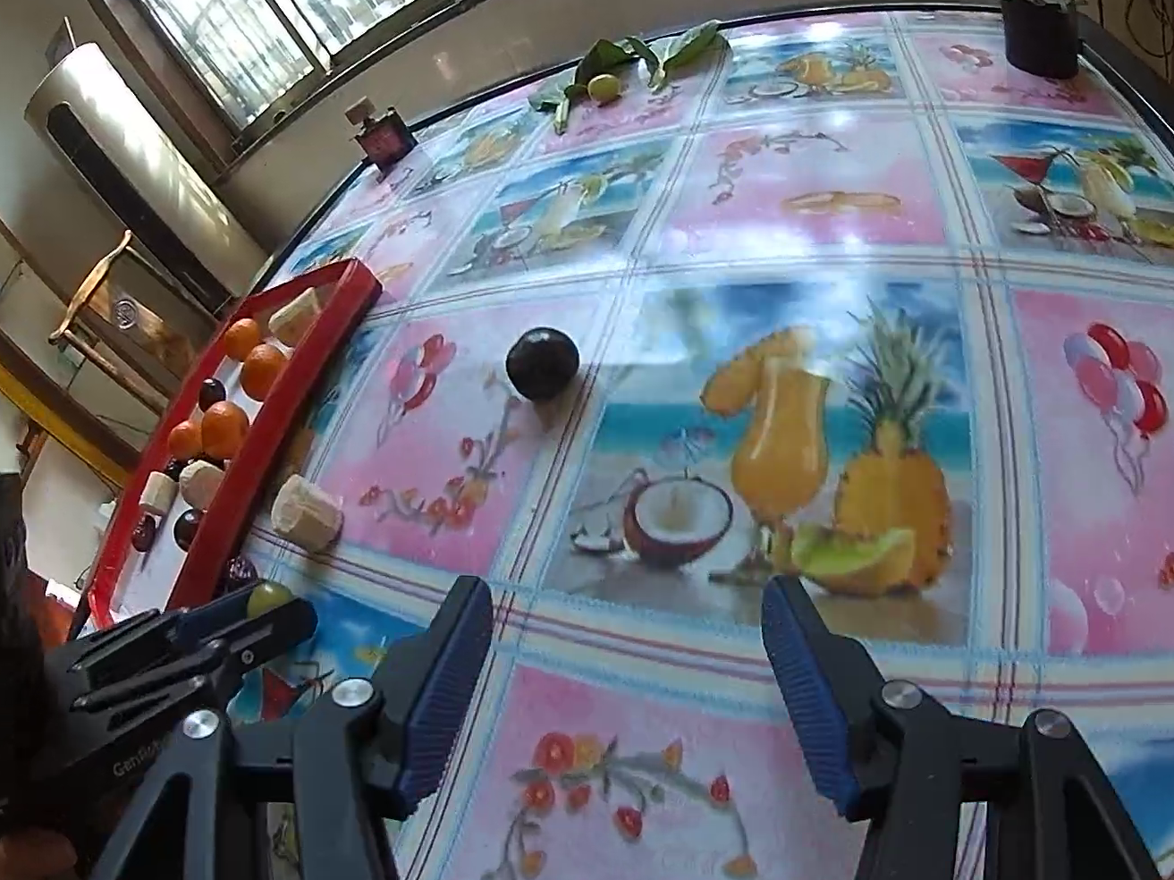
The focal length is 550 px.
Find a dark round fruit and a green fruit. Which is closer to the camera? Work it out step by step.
Dark round fruit: at (543, 361), depth ≈ 19.5 cm
Green fruit: at (603, 88), depth ≈ 36.4 cm
Depths: 19.5 < 36.4
Closer to the camera: dark round fruit
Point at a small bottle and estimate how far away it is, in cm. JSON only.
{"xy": [384, 139], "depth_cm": 50.7}
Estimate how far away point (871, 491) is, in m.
0.141
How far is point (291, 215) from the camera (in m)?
1.618
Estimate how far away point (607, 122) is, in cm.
34.6
